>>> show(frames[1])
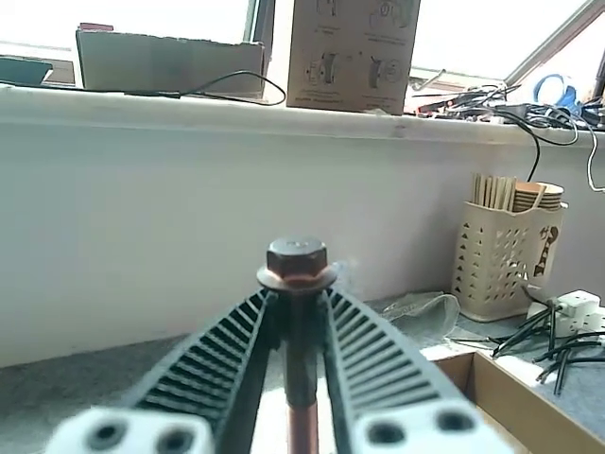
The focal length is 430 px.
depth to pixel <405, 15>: 55.5 cm
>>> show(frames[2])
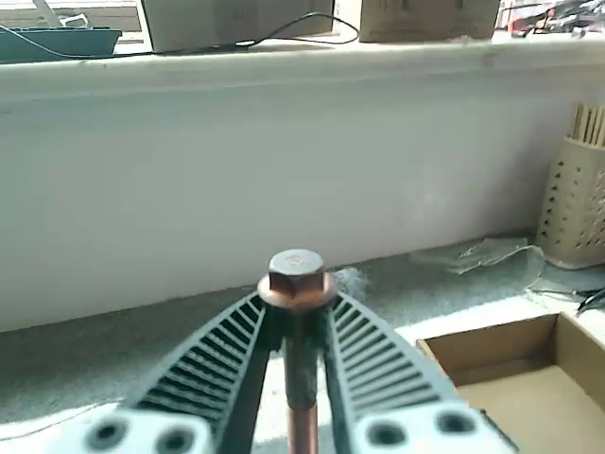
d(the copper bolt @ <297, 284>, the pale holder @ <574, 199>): 53.7 cm
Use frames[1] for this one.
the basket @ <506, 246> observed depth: 57.8 cm
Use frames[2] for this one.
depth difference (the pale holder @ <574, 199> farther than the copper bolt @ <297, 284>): 41.4 cm
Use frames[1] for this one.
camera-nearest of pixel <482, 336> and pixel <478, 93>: pixel <482, 336>
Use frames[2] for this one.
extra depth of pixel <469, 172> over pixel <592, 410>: 22.8 cm
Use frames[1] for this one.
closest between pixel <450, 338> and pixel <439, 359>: pixel <439, 359>
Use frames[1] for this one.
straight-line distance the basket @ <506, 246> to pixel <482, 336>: 12.5 cm
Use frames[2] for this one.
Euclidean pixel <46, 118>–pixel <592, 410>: 53.7 cm
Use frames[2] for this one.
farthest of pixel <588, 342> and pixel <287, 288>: pixel <588, 342>
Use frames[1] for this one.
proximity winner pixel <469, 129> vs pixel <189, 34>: pixel <469, 129>
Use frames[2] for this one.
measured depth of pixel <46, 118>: 38.6 cm
